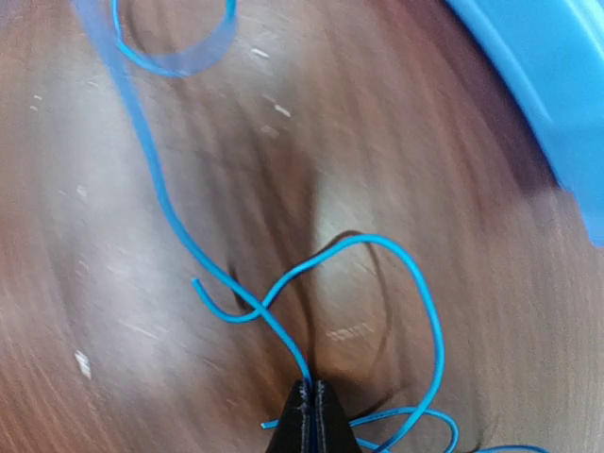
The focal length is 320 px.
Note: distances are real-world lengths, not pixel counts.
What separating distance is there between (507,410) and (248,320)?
0.366 ft

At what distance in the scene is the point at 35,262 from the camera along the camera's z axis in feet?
0.286

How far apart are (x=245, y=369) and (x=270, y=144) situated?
0.229ft

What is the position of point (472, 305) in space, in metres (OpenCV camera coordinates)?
(0.057, 0.028, 0.097)

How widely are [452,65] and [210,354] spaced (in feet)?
0.419

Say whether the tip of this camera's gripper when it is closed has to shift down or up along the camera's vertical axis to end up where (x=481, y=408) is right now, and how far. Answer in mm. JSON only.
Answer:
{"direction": "down", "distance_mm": 17}

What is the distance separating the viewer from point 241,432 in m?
0.092

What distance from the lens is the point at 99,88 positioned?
0.292 feet

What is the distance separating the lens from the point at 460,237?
97 millimetres

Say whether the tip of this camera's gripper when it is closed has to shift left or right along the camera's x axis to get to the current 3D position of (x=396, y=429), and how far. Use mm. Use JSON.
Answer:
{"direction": "right", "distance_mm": 31}

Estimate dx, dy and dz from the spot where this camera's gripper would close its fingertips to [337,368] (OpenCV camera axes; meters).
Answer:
(0.008, -0.009, 0.002)

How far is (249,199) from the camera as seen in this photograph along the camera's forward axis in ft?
0.304

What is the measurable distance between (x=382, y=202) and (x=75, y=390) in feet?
0.431

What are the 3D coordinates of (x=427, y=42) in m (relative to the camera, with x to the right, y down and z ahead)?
(0.043, -0.065, 0.096)

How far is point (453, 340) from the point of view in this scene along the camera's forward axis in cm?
9.7

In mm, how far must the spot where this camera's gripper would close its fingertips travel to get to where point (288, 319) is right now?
27

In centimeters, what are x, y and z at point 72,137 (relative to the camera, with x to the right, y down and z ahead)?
(-8.2, -3.0, 8.8)

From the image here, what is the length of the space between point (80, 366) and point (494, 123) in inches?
6.87

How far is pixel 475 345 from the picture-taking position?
0.098 m

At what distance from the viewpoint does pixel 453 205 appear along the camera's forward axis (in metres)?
0.097

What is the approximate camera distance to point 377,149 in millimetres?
95

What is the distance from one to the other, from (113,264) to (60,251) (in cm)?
2.4
